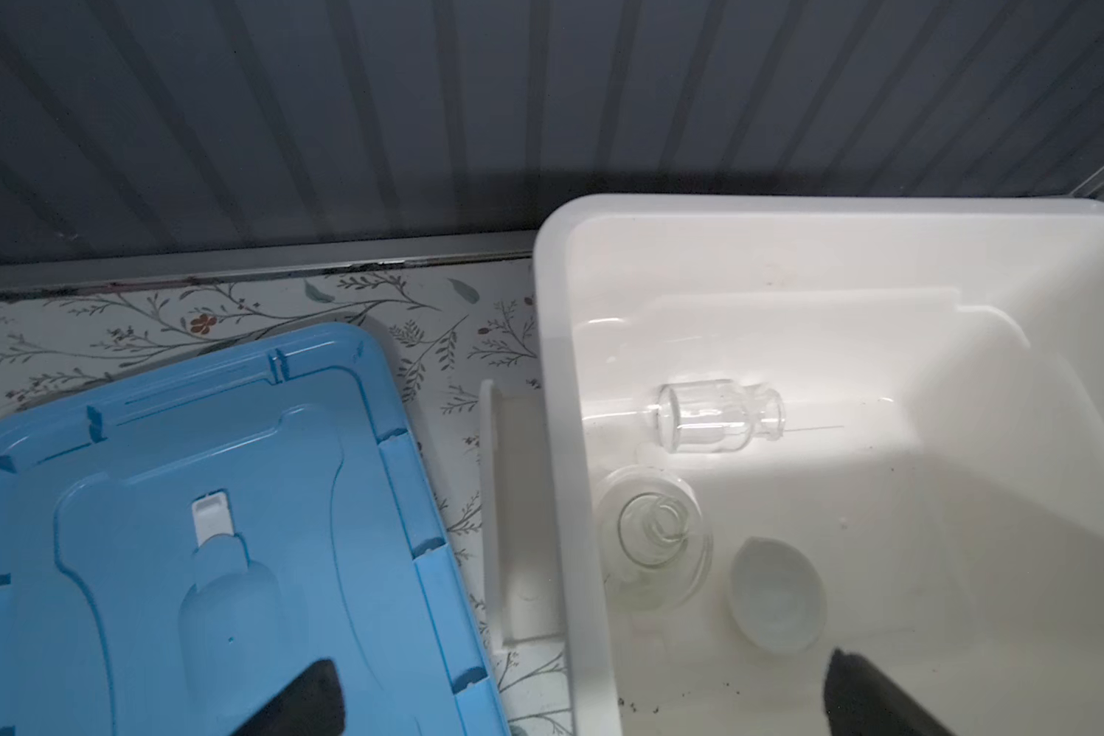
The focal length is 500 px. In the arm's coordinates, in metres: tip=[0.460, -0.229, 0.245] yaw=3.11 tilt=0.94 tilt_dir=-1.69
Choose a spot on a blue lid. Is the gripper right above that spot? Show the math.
Blue lid: pixel (184, 572)
Where the gripper would land: (532, 679)
Error right in the picture ≈ -0.203 m
Error up in the picture ≈ 0.053 m
Picture right, in the arm's axes = (cos(yaw), sin(yaw)) = (cos(3.11), sin(3.11)) = (-1.000, 0.032)
Picture up, in the arm's axes = (-sin(yaw), cos(yaw)) = (-0.032, -1.000)
Move = error right × picture right + error up × picture up = -0.203 × (-1.000, 0.032) + 0.053 × (-0.032, -1.000) = (0.201, -0.059) m
Goal = tip + move = (0.460, -0.229) + (0.201, -0.059) = (0.661, -0.288) m
Length of the move = √(0.201² + (-0.059)²) = 0.209 m
Lined up (within 0.02 m)? 0.209 ≥ 0.02, so no
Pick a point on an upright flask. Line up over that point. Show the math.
Upright flask: pixel (656, 543)
Where the gripper would land: (532, 679)
Error right in the picture ≈ 0.080 m
Error up in the picture ≈ 0.076 m
Picture right, in the arm's axes = (cos(yaw), sin(yaw)) = (cos(3.11), sin(3.11)) = (-1.000, 0.032)
Picture up, in the arm's axes = (-sin(yaw), cos(yaw)) = (-0.032, -1.000)
Move = error right × picture right + error up × picture up = 0.080 × (-1.000, 0.032) + 0.076 × (-0.032, -1.000) = (-0.082, -0.073) m
Goal = tip + move = (0.460, -0.229) + (-0.082, -0.073) = (0.378, -0.302) m
Length of the move = √((-0.082)² + (-0.073)²) = 0.110 m
Already lined up (within 0.02 m)? 0.110 ≥ 0.02, so no
